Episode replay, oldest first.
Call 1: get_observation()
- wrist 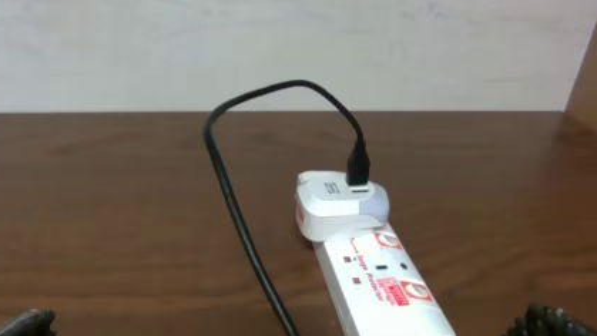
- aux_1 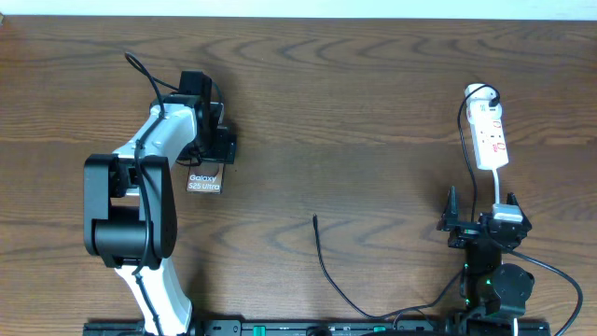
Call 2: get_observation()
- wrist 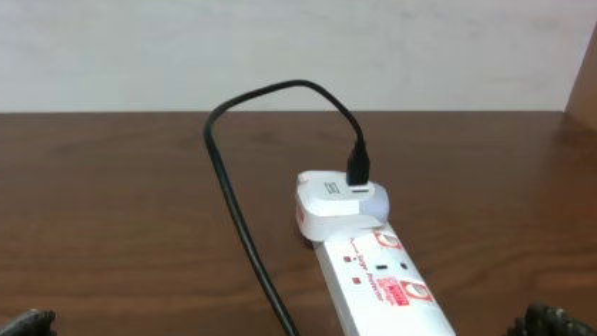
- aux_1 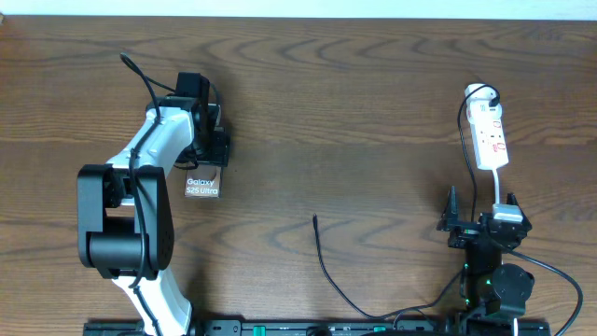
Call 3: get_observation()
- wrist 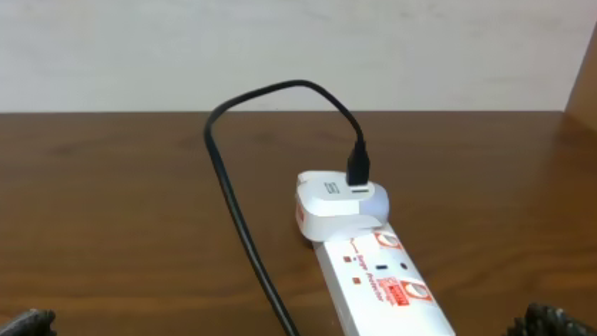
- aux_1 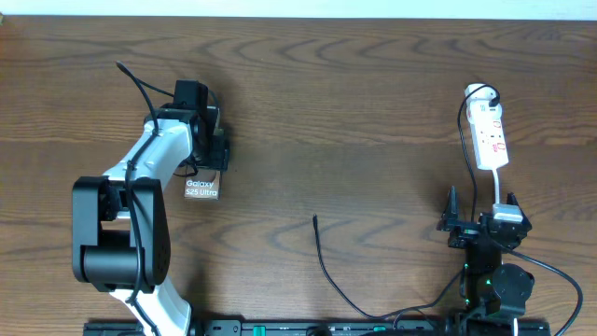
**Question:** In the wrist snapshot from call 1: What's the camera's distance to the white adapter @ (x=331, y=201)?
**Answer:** 344 millimeters

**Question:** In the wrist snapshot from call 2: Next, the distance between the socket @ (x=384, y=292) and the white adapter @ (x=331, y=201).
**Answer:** 76 millimeters

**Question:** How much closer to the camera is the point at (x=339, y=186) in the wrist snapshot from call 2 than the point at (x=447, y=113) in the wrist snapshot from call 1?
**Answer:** 328 millimeters

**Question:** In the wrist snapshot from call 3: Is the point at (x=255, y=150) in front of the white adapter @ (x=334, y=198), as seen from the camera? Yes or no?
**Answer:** No

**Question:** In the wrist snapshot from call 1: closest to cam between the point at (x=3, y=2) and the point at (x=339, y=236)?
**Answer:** The point at (x=339, y=236)

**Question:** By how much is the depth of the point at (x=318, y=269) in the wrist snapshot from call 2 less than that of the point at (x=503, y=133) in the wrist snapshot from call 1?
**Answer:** 279 millimeters

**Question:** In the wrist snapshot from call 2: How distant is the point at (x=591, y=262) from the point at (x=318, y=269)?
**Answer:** 235 millimeters

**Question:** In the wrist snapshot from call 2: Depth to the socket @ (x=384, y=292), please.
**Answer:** 305 millimeters

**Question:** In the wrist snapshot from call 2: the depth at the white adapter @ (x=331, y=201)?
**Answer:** 344 millimeters

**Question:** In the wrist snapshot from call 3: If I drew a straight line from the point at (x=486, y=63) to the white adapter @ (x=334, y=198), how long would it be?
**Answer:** 430 millimeters

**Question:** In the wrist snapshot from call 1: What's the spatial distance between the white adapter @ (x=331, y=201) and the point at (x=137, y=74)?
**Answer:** 348 millimeters

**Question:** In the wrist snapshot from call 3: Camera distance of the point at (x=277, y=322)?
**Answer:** 304 millimeters

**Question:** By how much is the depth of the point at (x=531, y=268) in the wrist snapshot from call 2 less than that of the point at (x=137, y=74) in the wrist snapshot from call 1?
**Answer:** 187 millimeters

